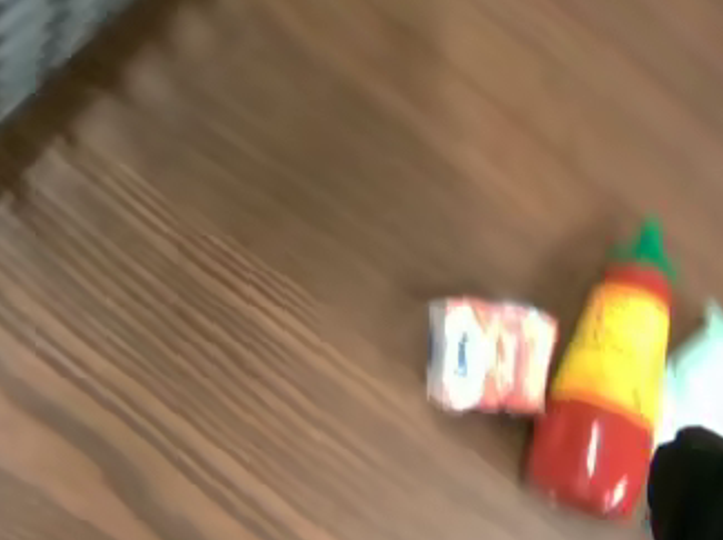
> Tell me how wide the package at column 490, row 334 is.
7 cm
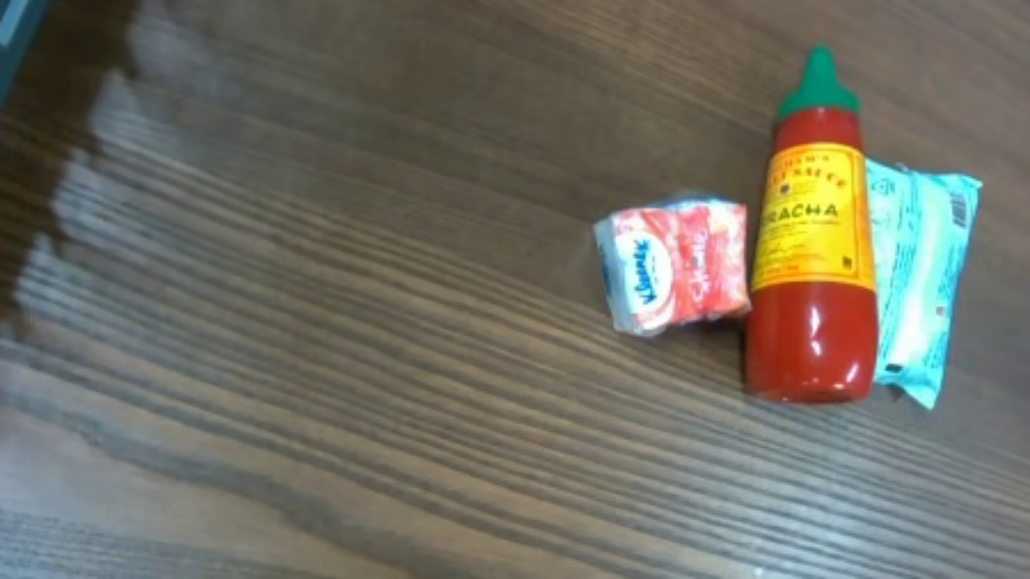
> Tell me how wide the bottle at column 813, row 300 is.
5 cm
